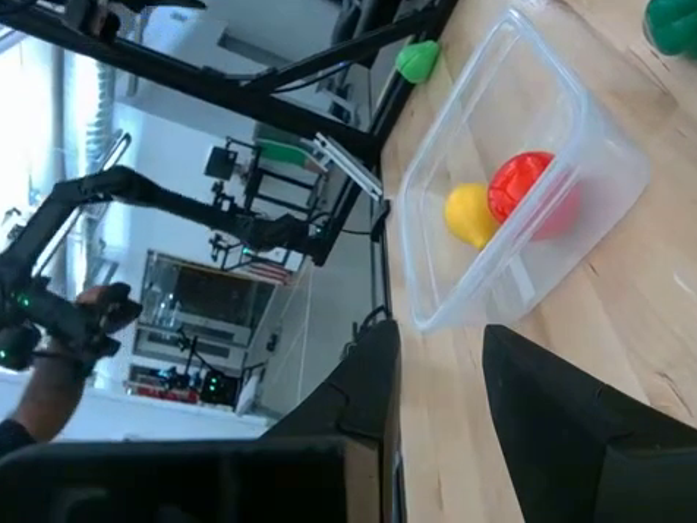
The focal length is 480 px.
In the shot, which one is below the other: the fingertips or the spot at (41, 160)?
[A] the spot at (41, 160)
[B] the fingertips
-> [B] the fingertips
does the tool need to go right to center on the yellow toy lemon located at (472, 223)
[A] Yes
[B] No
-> [A] Yes
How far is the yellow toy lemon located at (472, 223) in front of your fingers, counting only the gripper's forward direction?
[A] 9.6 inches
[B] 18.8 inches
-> [A] 9.6 inches
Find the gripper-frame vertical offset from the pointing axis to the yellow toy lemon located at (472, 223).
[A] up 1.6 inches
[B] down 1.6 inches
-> [B] down 1.6 inches
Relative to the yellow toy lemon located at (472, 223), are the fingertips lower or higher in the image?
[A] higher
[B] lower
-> [B] lower
